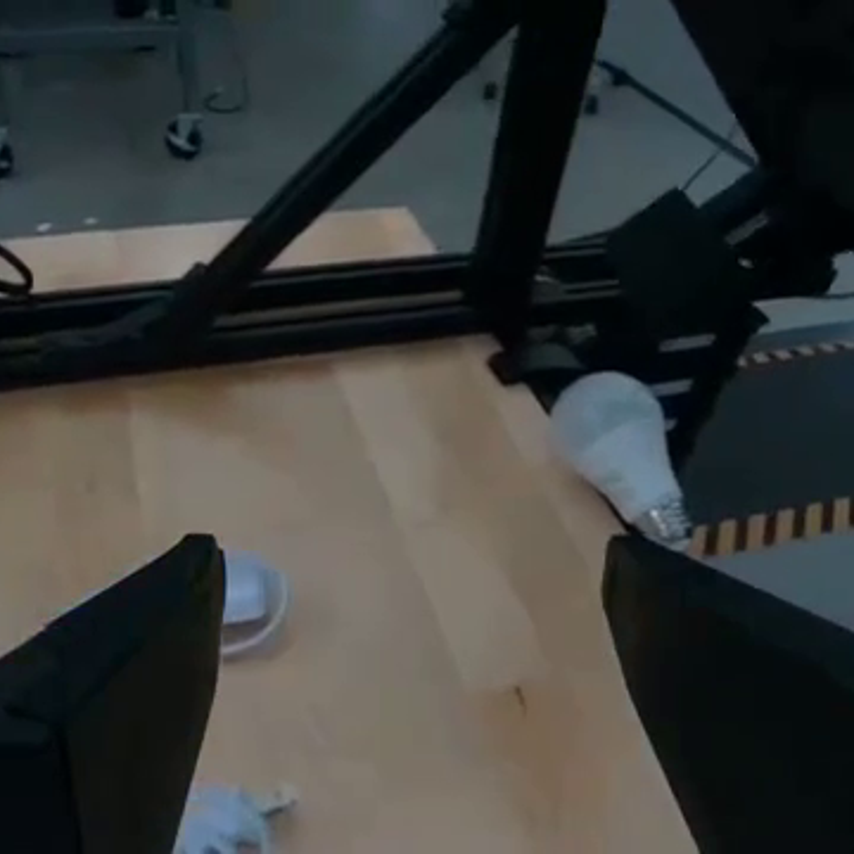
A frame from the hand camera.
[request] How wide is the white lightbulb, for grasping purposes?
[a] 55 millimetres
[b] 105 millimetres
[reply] a
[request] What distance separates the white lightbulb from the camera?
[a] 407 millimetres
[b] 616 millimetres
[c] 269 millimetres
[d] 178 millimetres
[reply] a
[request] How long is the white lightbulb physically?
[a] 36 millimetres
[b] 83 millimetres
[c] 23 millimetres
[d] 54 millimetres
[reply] b
